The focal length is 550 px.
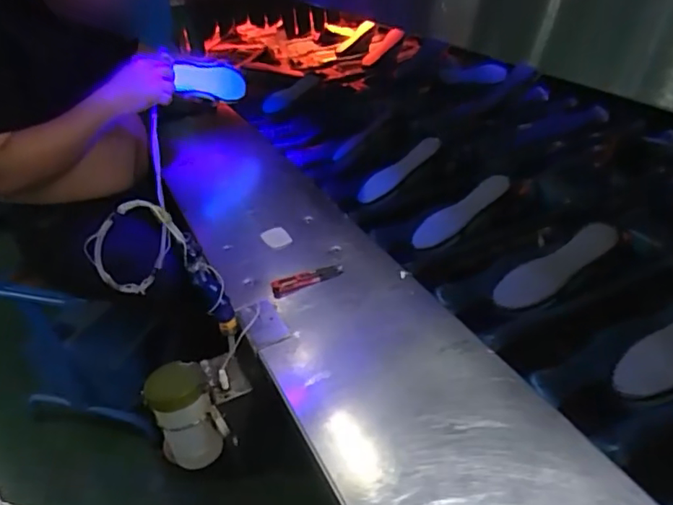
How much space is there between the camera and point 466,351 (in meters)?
0.627

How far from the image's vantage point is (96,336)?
131.8cm

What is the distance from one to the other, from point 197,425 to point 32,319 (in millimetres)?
812

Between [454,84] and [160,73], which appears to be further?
[454,84]

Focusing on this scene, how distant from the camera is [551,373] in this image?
64.4 centimetres

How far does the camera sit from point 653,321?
0.667 m

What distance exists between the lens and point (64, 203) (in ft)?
3.629

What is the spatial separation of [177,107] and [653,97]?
1.031 metres

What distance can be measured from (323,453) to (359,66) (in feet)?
4.564

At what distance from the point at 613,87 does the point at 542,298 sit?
1.605ft

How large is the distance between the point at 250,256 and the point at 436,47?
107.0cm

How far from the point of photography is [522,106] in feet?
4.363

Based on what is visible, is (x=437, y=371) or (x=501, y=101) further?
(x=501, y=101)

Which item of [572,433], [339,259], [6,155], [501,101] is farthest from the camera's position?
[501,101]

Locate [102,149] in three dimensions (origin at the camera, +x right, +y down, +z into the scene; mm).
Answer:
(-479, -211, 1135)

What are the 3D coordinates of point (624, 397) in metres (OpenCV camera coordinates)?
(0.321, 0.162, 0.616)

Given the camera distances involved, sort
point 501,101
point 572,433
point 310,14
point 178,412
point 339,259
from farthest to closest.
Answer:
1. point 310,14
2. point 501,101
3. point 339,259
4. point 178,412
5. point 572,433

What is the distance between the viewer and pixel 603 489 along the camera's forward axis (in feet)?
1.590

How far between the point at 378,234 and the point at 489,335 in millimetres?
298

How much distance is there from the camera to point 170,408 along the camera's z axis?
680 millimetres

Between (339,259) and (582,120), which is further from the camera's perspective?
(582,120)

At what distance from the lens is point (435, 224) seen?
910 millimetres

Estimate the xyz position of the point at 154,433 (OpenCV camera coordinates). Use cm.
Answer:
(-44.4, 44.4, 135.1)
